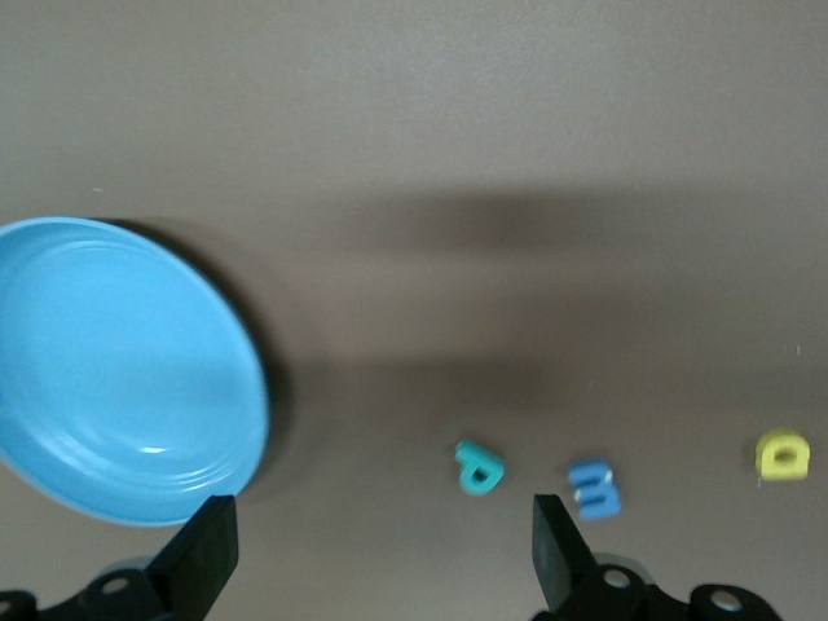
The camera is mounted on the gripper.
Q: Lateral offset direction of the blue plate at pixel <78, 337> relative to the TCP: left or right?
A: Left
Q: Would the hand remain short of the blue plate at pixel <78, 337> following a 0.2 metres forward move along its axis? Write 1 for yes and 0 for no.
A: 0
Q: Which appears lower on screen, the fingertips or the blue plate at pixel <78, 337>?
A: The fingertips
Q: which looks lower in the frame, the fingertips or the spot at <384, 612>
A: The spot at <384, 612>
